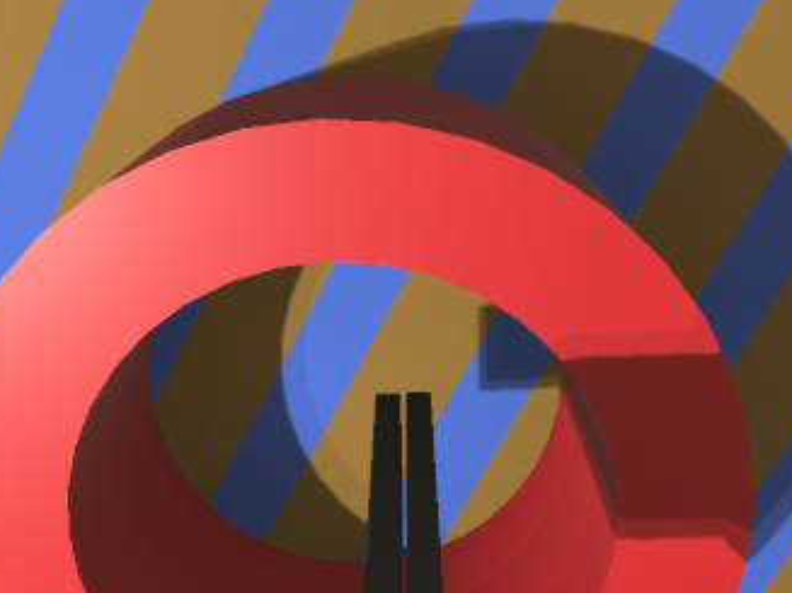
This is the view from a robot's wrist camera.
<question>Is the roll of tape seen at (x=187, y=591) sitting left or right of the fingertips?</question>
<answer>left</answer>
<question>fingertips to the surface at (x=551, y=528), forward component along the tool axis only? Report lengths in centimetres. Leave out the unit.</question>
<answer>1</answer>
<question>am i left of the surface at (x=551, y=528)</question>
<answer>yep</answer>
